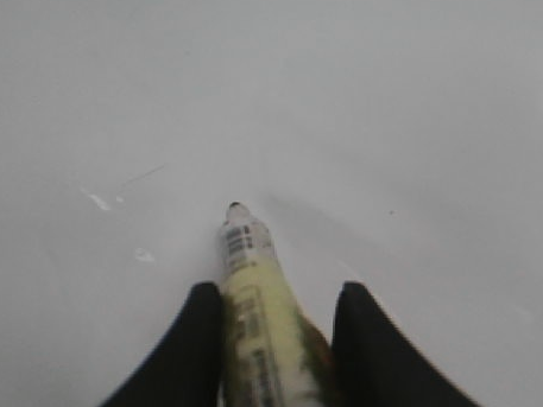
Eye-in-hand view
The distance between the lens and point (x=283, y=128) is 21 centimeters.
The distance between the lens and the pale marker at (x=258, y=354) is 10 centimeters.
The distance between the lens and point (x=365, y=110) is 20 centimeters.
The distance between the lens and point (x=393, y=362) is 9 centimeters.
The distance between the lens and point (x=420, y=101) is 20 centimeters.
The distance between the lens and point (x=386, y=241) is 20 centimeters.
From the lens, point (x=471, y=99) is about 20 centimeters away.
